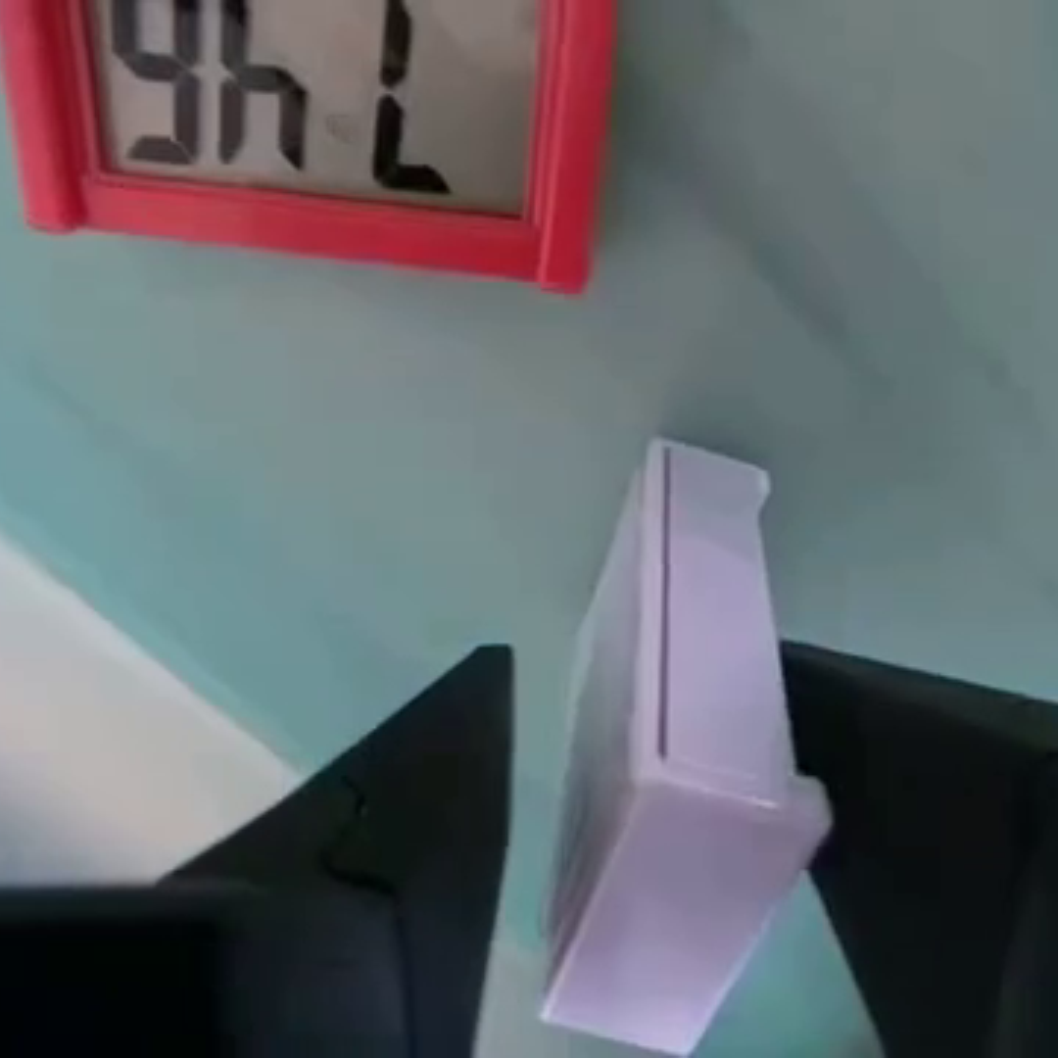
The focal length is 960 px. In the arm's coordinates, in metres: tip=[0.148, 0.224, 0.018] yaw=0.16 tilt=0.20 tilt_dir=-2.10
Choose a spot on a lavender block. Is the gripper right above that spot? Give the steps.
Lavender block: pixel (668, 736)
Where the gripper would land: (652, 688)
Error right in the image ≈ 0.001 m
Error up in the image ≈ 0.013 m (measured in the arm's xy plane; from this camera angle, the point appears below the landing spot)
Image right, in the arm's axes = (cos(yaw), sin(yaw)) = (cos(0.16), sin(0.16)) = (0.987, 0.159)
Image up, in the arm's axes = (-sin(yaw), cos(yaw)) = (-0.159, 0.987)
Move = error right × image right + error up × image up = 0.001 × (0.987, 0.159) + 0.013 × (-0.159, 0.987) = (-0.001, 0.013) m
Target = tip + move = (0.148, 0.224) + (-0.001, 0.013) = (0.147, 0.237) m
Distance to move = √((-0.001)² + 0.013²) = 0.013 m
Lined up (within 0.02 m)? 0.013 < 0.02, so yes
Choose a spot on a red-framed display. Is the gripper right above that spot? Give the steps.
Red-framed display: pixel (315, 133)
Where the gripper would land: (652, 688)
Error right in the image ≈ -0.038 m
Error up in the image ≈ 0.057 m
Image right, in the arm's axes = (cos(yaw), sin(yaw)) = (cos(0.16), sin(0.16)) = (0.987, 0.159)
Image up, in the arm's axes = (-sin(yaw), cos(yaw)) = (-0.159, 0.987)
Move = error right × image right + error up × image up = -0.038 × (0.987, 0.159) + 0.057 × (-0.159, 0.987) = (-0.047, 0.050) m
Target = tip + move = (0.148, 0.224) + (-0.047, 0.050) = (0.101, 0.274) m
Distance to move = √((-0.047)² + 0.050²) = 0.069 m
Lined up (within 0.02 m)? 0.069 ≥ 0.02, so no
